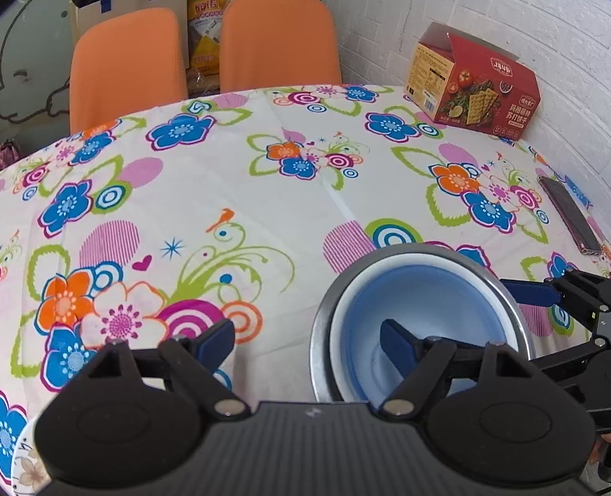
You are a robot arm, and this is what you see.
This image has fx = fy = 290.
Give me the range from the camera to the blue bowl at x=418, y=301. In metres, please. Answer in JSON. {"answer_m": 0.164}
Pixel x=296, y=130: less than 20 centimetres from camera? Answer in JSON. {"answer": false}
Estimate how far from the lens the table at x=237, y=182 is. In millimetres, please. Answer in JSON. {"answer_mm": 260}
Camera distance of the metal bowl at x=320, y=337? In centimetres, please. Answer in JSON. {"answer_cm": 13.4}
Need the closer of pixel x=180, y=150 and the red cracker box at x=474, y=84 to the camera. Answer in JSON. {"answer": "pixel x=180, y=150"}
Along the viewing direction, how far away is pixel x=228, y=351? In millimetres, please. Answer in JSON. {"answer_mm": 132}
